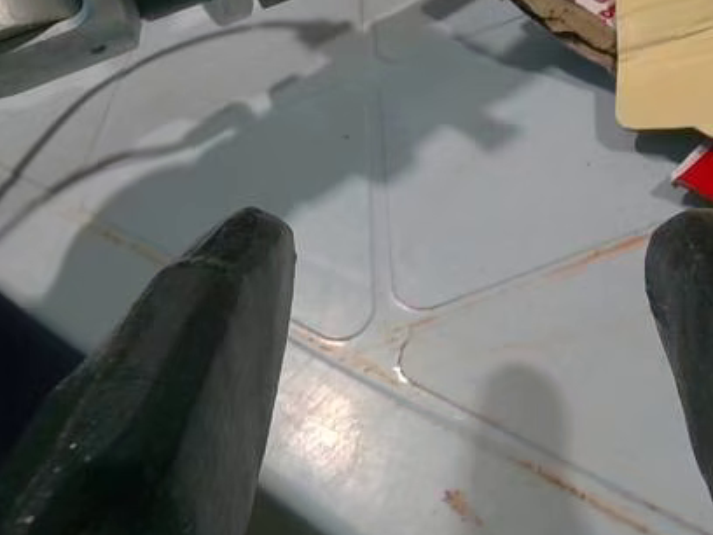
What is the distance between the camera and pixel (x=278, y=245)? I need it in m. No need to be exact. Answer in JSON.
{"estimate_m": 0.10}
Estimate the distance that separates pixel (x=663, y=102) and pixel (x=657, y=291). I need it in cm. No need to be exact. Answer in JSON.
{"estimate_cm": 10}
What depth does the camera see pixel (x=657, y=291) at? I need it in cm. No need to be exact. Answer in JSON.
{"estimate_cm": 10}
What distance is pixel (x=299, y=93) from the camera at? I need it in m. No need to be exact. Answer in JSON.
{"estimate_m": 0.26}
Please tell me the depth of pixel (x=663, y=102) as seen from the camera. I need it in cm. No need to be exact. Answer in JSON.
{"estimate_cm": 18}
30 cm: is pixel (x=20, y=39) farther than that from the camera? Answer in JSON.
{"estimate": false}
